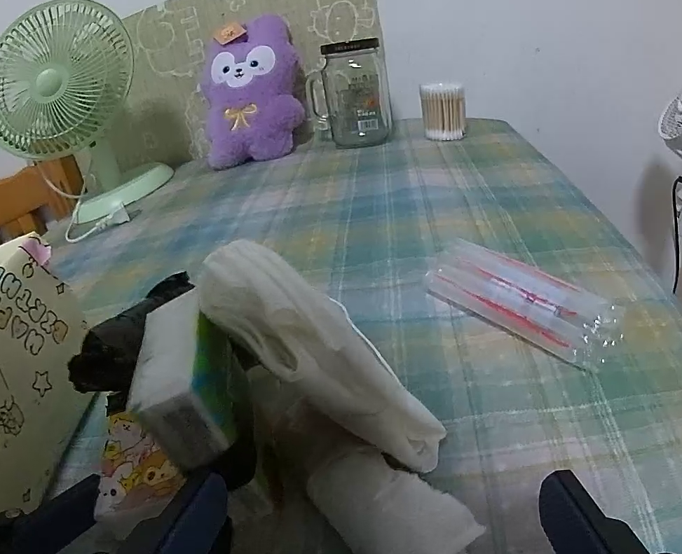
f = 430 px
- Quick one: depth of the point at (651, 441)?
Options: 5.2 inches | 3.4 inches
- 5.2 inches
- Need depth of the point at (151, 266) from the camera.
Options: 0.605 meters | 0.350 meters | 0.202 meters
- 0.350 meters
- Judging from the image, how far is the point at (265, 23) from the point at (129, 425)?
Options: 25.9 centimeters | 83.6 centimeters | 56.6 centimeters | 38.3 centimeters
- 56.6 centimeters
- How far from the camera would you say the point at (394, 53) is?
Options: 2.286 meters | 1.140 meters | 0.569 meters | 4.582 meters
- 0.569 meters
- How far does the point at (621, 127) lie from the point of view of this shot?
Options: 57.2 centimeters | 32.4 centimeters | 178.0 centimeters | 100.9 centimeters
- 57.2 centimeters
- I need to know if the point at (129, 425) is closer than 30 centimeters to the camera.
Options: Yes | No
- Yes
